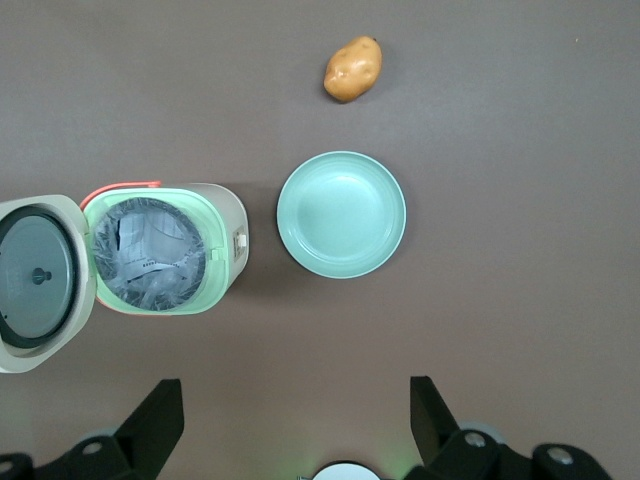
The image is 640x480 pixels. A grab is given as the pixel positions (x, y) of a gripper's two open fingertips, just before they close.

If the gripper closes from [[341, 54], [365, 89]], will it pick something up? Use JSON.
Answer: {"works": false, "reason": "slips"}

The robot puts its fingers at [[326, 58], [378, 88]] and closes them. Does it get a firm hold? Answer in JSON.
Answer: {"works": true}

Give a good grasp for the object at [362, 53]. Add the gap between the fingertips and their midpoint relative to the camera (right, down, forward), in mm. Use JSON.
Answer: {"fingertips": [[336, 44], [369, 98]], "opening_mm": 88, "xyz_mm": [42, -243, 553]}

